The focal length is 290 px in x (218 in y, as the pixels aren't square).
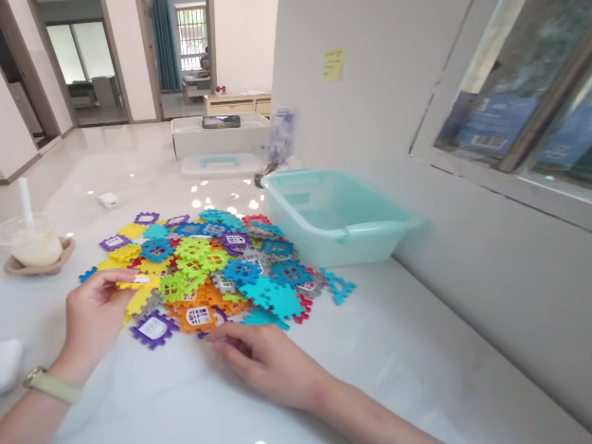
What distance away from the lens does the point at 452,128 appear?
0.48 m

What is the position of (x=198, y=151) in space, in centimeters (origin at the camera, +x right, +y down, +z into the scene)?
(-33.0, -32.6, 98.2)

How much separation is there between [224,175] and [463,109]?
583mm

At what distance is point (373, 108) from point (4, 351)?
2.679ft

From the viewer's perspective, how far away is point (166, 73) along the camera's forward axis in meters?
5.86

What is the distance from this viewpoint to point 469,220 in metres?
0.49

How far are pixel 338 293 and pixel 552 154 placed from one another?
12.89 inches

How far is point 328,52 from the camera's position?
0.61 metres

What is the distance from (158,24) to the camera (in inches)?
186.83

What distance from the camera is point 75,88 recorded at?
486.4 centimetres

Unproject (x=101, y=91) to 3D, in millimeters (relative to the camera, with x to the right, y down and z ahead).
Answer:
(-4238, -3904, 5205)

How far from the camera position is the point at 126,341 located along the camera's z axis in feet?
1.25

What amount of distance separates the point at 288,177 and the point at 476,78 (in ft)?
1.12

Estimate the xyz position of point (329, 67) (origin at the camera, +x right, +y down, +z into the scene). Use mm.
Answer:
(74, -427, 628)

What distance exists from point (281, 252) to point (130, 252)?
0.884 feet

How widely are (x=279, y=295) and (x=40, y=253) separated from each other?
393mm

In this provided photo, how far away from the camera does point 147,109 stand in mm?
3522

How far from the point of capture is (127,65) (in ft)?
9.92
